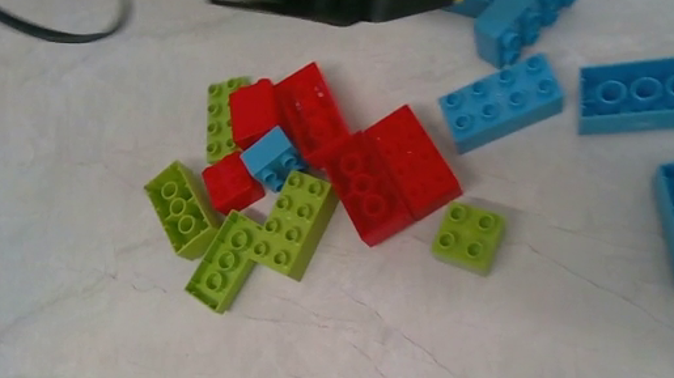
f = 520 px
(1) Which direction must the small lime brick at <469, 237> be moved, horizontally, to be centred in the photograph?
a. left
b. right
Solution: a. left
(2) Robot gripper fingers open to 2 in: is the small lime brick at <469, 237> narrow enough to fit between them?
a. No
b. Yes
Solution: b. Yes
